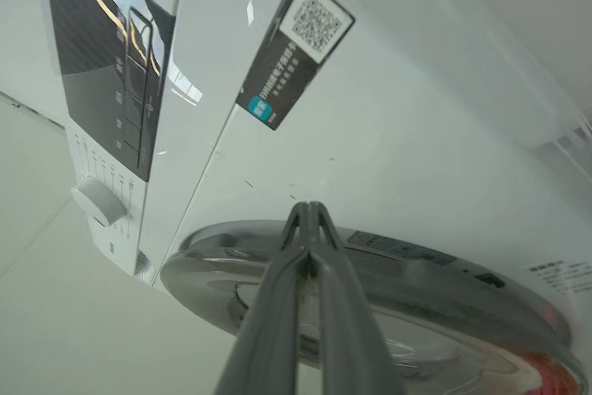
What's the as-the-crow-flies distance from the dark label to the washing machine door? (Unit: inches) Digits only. 6.5
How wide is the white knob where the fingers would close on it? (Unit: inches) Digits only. 2.2
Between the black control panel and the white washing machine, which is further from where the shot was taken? black control panel
